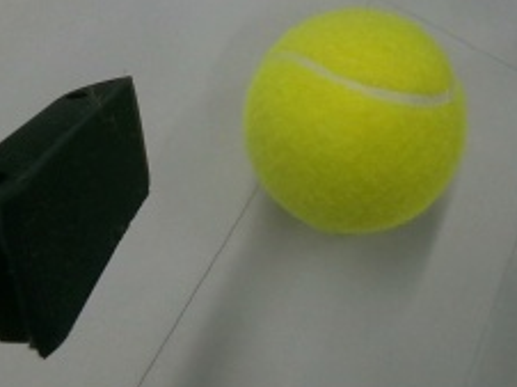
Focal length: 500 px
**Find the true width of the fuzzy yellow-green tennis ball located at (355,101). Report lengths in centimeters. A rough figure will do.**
roughly 6 centimeters

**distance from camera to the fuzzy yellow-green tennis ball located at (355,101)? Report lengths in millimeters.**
roughly 121 millimeters

